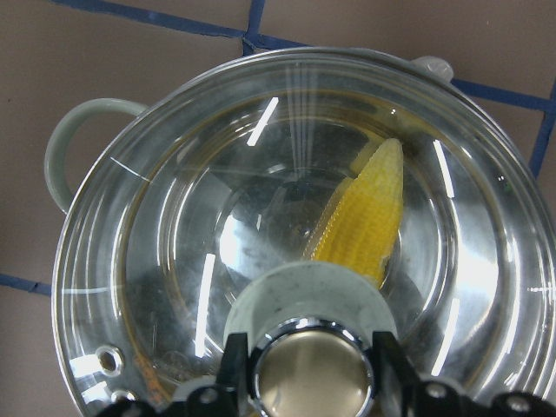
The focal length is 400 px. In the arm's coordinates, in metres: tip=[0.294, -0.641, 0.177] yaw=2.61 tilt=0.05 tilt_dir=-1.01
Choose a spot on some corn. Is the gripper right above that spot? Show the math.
Corn: pixel (354, 236)
Going straight down, the gripper lands at: (310, 356)
Offset right in the picture ≈ 0.028 m
Offset up in the picture ≈ 0.036 m
Picture right, in the arm's axes = (cos(yaw), sin(yaw)) = (cos(2.61), sin(2.61)) = (-0.862, 0.507)
Picture up, in the arm's axes = (-sin(yaw), cos(yaw)) = (-0.507, -0.862)
Move = offset right * picture right + offset up * picture up = 0.028 * (-0.862, 0.507) + 0.036 * (-0.507, -0.862) = (-0.042, -0.017) m
New position = tip + move = (0.294, -0.641) + (-0.042, -0.017) = (0.252, -0.658) m
Distance to move = sqrt((-0.042)^2 + (-0.017)^2) = 0.045 m
Lined up (within 0.02 m)? 0.045 >= 0.02, so no
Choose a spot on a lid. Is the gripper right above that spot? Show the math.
Lid: pixel (207, 195)
Going straight down, the gripper lands at: (310, 356)
Offset right in the picture ≈ -0.059 m
Offset up in the picture ≈ 0.061 m
Picture right, in the arm's axes = (cos(yaw), sin(yaw)) = (cos(2.61), sin(2.61)) = (-0.862, 0.507)
Picture up, in the arm's axes = (-sin(yaw), cos(yaw)) = (-0.507, -0.862)
Move = offset right * picture right + offset up * picture up = -0.059 * (-0.862, 0.507) + 0.061 * (-0.507, -0.862) = (0.020, -0.082) m
New position = tip + move = (0.294, -0.641) + (0.020, -0.082) = (0.314, -0.723) m
Distance to move = sqrt(0.020^2 + (-0.082)^2) = 0.084 m
Lined up (within 0.02 m)? 0.084 >= 0.02, so no
